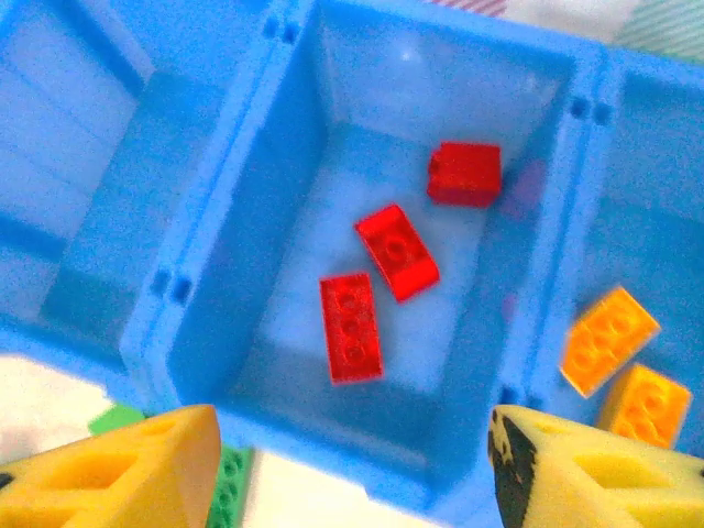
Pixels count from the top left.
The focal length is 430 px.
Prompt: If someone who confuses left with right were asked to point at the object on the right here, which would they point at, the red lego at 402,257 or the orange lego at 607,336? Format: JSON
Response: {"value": "the red lego"}

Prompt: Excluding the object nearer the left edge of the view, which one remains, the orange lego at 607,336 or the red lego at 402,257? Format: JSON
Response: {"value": "the orange lego"}

